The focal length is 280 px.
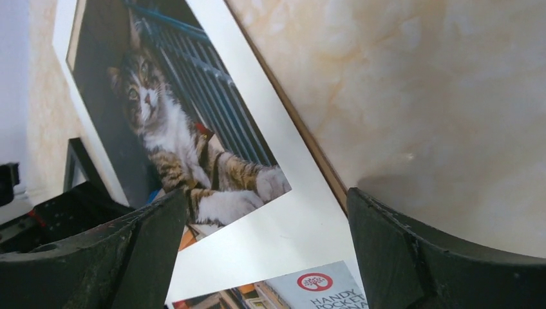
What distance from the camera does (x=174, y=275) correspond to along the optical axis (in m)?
0.312

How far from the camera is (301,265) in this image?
185 mm

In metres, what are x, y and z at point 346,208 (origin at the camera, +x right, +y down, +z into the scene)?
(0.040, 0.028, 0.151)

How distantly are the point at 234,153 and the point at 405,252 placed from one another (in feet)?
0.459

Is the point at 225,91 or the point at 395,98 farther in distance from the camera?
the point at 225,91

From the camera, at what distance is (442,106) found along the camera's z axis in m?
0.116

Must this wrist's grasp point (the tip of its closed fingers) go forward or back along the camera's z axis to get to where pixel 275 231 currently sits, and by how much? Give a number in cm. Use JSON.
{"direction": "forward", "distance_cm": 4.5}

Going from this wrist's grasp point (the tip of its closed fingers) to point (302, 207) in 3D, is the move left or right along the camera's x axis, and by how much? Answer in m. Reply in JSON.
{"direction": "right", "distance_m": 0.022}

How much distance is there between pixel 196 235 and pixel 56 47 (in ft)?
1.176

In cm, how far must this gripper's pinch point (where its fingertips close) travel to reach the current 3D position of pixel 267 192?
4.1

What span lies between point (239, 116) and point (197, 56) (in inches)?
2.34

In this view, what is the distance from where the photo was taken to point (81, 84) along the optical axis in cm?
36.3

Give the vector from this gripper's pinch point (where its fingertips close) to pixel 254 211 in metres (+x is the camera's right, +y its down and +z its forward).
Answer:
(-0.010, 0.019, 0.053)

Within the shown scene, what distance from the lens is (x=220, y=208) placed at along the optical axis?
0.228 metres

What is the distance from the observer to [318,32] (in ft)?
0.468

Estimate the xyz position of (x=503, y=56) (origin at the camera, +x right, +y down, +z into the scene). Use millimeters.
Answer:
(84, -36, 100)

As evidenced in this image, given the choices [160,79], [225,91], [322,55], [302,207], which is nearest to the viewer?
[322,55]

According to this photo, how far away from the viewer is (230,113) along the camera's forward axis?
0.195 metres

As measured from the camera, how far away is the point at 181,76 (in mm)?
222

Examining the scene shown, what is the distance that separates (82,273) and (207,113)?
0.518ft

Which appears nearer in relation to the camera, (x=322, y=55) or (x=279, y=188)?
(x=322, y=55)

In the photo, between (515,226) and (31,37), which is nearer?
(515,226)

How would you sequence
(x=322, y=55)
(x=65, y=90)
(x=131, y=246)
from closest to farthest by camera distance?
(x=131, y=246), (x=322, y=55), (x=65, y=90)

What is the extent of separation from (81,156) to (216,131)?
1.048 ft

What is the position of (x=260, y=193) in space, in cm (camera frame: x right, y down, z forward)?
(-0.9, 2.6, 19.4)

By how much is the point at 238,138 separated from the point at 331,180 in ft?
0.245

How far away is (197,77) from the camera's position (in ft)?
0.686
